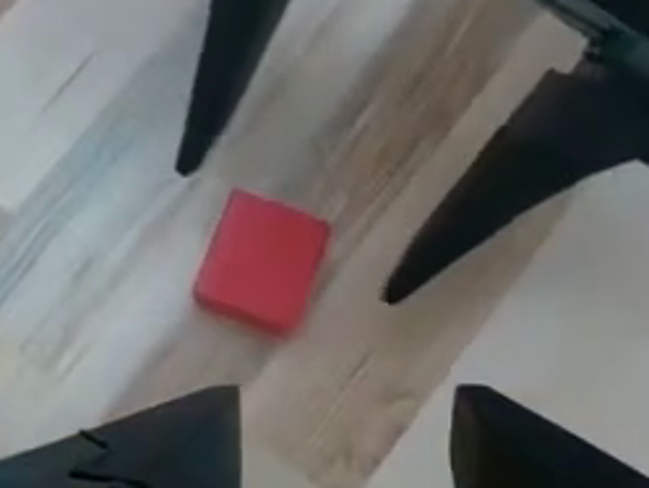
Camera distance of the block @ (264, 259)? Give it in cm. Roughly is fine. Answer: Along the camera's viewing axis, the block @ (264, 259) is 22 centimeters out.
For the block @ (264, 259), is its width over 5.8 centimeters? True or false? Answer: False
